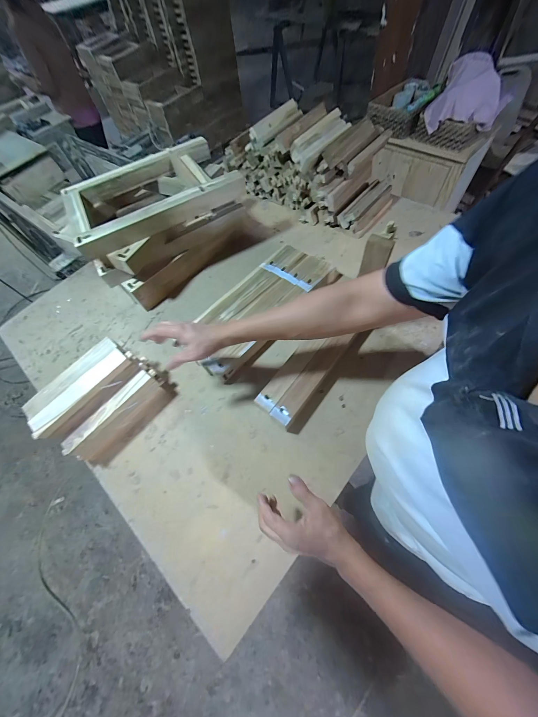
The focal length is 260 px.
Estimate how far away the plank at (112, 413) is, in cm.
59.0
